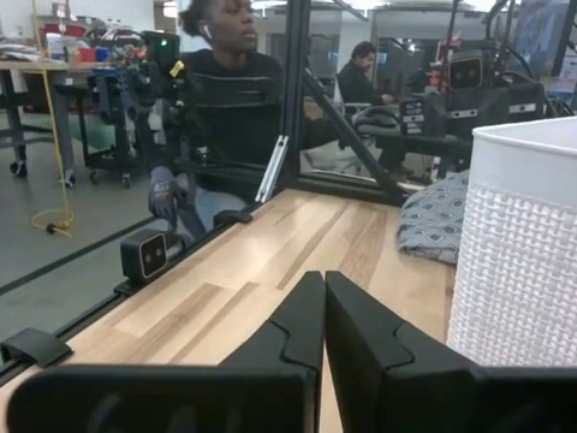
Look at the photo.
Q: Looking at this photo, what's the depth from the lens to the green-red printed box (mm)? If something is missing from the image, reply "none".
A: none
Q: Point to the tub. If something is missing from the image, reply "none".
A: column 549, row 241
